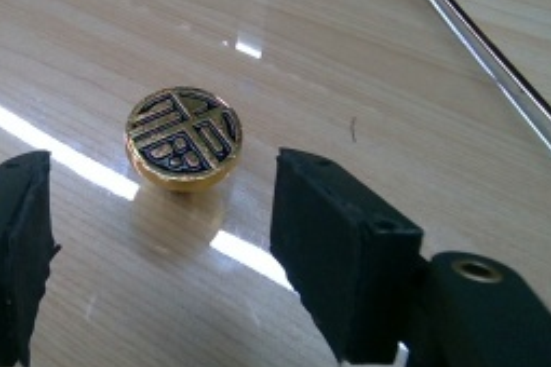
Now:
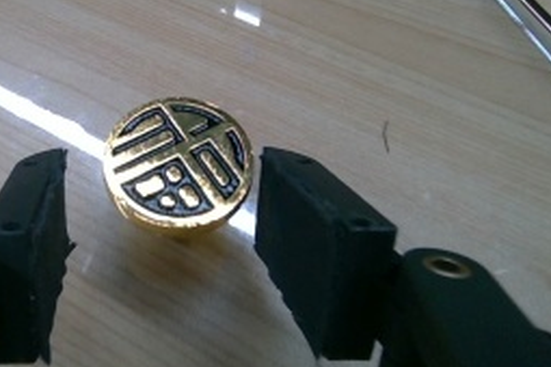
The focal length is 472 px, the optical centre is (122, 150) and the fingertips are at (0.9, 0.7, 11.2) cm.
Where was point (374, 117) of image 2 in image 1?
[344, 114]
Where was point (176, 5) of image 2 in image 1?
[184, 21]
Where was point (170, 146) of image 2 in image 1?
[178, 122]
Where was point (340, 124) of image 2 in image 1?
[316, 119]
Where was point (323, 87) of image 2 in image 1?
[303, 90]
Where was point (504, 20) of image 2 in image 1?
[454, 41]
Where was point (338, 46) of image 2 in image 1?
[318, 58]
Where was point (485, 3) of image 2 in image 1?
[438, 27]
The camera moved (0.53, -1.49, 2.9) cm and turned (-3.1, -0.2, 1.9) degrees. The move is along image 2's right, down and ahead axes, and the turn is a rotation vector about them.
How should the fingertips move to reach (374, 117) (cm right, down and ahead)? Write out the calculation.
Same point in image 1: (344, 114)
Lens distortion: small
With the camera's turn undone = (344, 114) rotated by (3.1, 0.2, -1.9) degrees = (346, 81)
Shift in y = 81 − 117 = -36 px
Pixels from centre = 81 − 150 = -69 px
Depth = (focal length × move down − pixels from centre × move ahead) ÷ shift = (472 × (-1.49) − (-69) × 2.9) ÷ (-36) = (-703.28 − (-200.1)) ÷ (-36) = -503.18 ÷ (-36) = 14.0 cm
Right of the camera = (x − centre x) × depth ÷ focal length = (374 − 122) × 14.0 ÷ 472 = 7.5 cm
Down from the camera = (y − centre y) × depth ÷ focal length = (117 − 150) × 14.0 ÷ 472 = -1.0 cm
Offset = (right, down, depth) − fingertips = (7.5, -1.0, 14.0) − (0.9, 0.7, 11.2) = (6.6, -1.7, 2.8) cm
Would the fingertips close on that exact spot? no
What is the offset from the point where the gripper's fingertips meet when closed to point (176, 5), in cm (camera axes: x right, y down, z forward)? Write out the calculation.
Same point in image 1: (184, 21)
Lens distortion: small
With the camera's turn undone = (184, 21) rotated by (3.1, 0.2, -1.9) degrees = (182, -9)
Shift in y = -9 − 5 = -14 px
Pixels from centre = -9 − 150 = -159 px
Depth = (focal length × move down − pixels from centre × move ahead) ÷ shift = (472 × (-1.49) − (-159) × 2.9) ÷ (-14) = (-703.28 − (-461.1)) ÷ (-14) = -242.18 ÷ (-14) = 17.3 cm
Right of the camera = (x − centre x) × depth ÷ focal length = (176 − 122) × 17.3 ÷ 472 = 2.0 cm
Down from the camera = (y − centre y) × depth ÷ focal length = (5 − 150) × 17.3 ÷ 472 = -5.3 cm
Offset = (right, down, depth) − fingertips = (2.0, -5.3, 17.3) − (0.9, 0.7, 11.2) = (1.1, -6.0, 6.1) cm
Would the fingertips close on that exact spot? no
